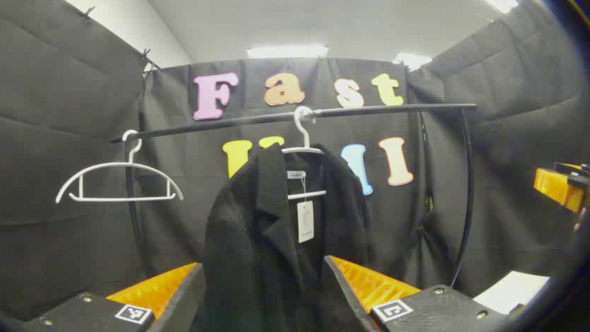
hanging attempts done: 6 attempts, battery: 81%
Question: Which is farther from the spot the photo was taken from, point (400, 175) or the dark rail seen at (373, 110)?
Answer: It would be point (400, 175).

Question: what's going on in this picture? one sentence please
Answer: a black jacket with a tag hangs on a white hanger from a dark rail, next to another white hanger, with colourful letters on the black fabric behind and orange gripper fingers in front.

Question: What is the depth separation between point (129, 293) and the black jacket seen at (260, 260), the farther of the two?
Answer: Close to 0.26 m.

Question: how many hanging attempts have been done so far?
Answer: 6 attempts

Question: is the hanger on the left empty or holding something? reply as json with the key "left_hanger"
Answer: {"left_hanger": "empty"}

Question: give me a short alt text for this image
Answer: black jacket hanging on a rail in front of a robot gripper.

